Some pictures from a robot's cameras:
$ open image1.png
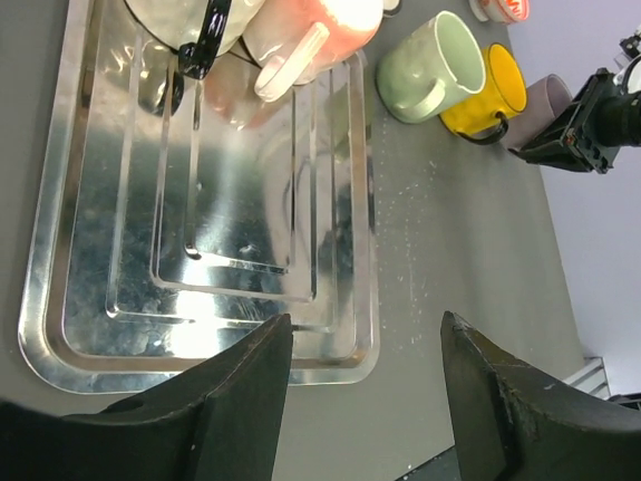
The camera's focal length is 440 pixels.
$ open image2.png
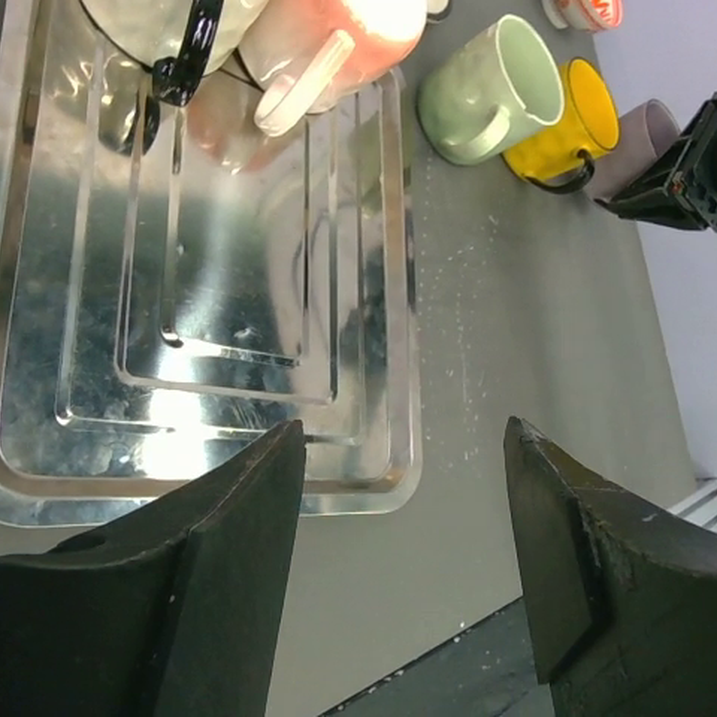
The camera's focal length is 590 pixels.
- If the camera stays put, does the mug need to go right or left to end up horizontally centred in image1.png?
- Left
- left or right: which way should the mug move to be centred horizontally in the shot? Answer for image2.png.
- Left
